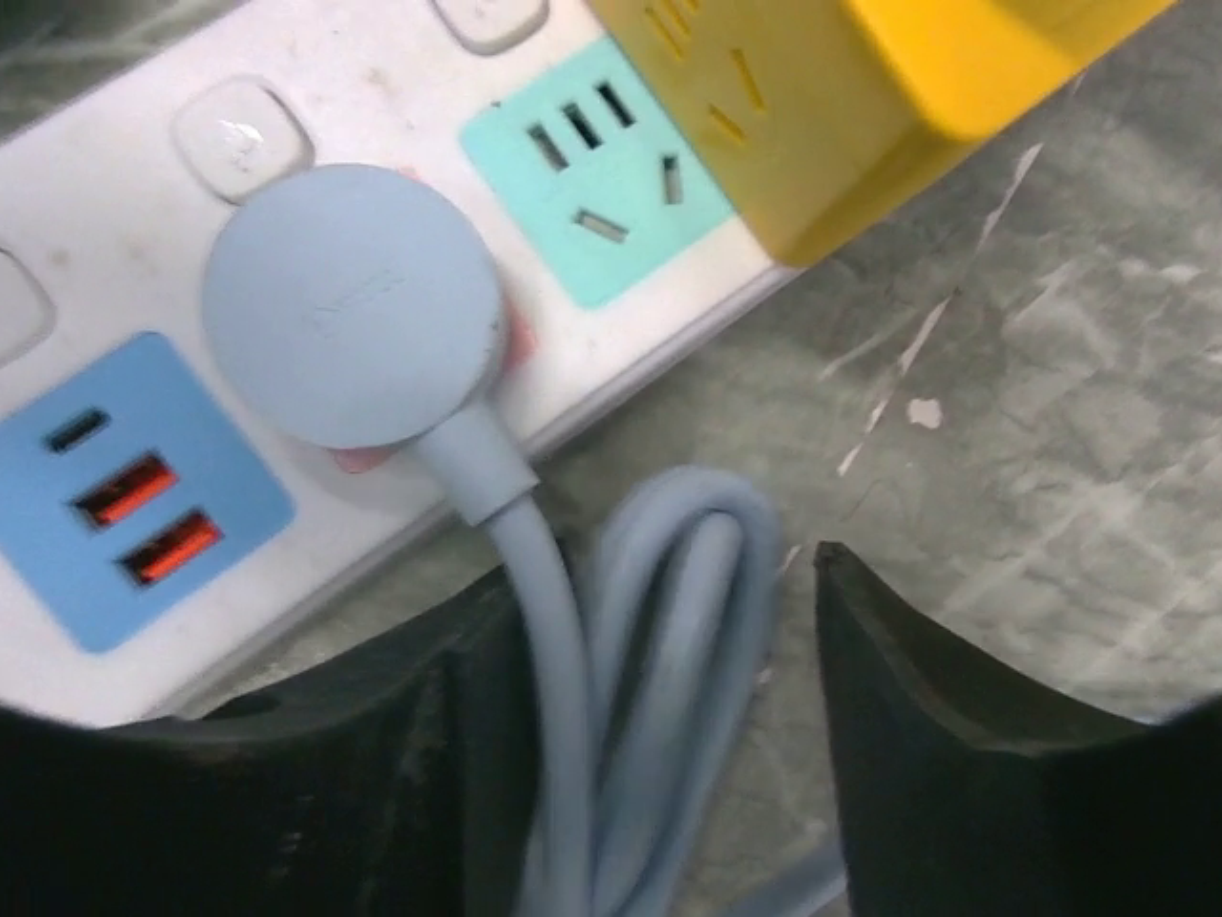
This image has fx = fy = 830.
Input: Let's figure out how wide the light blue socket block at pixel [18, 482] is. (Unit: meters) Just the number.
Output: 0.03
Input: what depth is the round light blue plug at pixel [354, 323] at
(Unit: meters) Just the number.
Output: 0.10
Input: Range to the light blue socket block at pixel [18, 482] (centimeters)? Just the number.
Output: 11
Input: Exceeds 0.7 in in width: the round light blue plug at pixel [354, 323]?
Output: yes
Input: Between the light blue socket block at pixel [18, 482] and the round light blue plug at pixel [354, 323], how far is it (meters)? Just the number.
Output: 0.05
